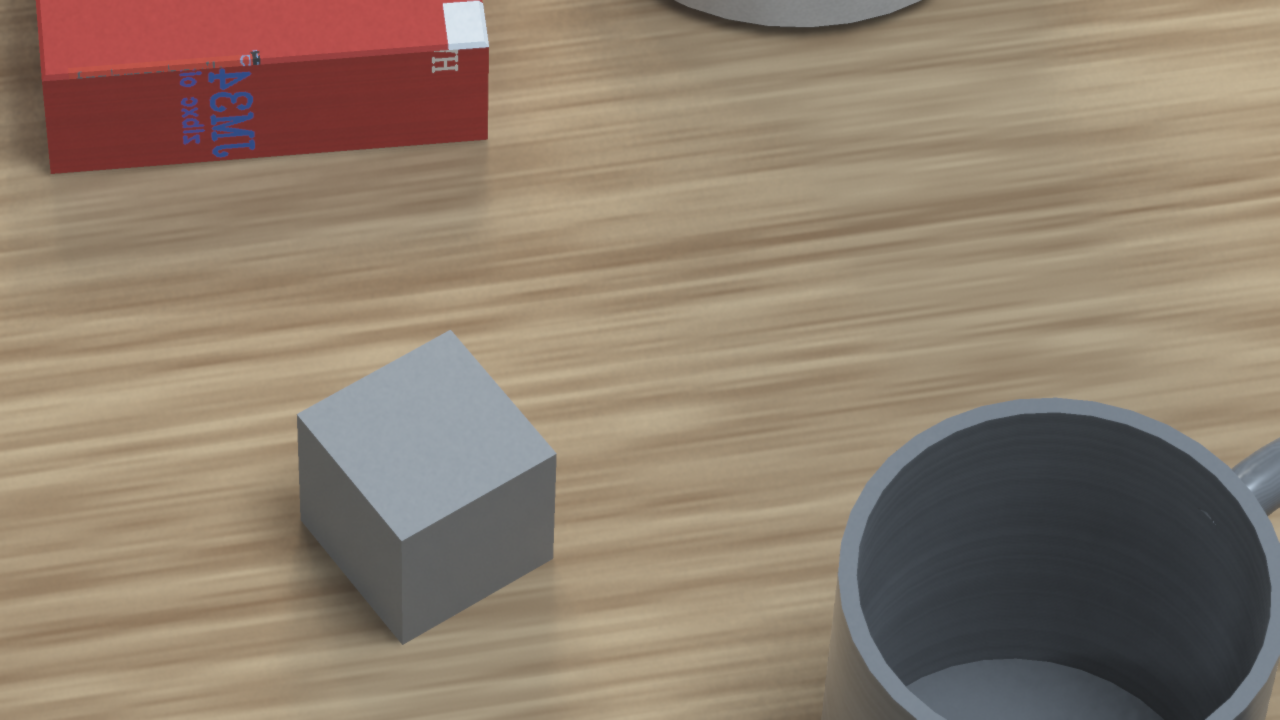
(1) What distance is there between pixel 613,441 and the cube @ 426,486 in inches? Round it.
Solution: ~2 inches
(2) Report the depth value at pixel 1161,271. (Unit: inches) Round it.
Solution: It's 39 inches away.
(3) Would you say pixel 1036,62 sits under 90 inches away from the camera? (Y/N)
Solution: Y
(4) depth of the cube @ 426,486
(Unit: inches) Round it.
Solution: I'd say 36 inches.
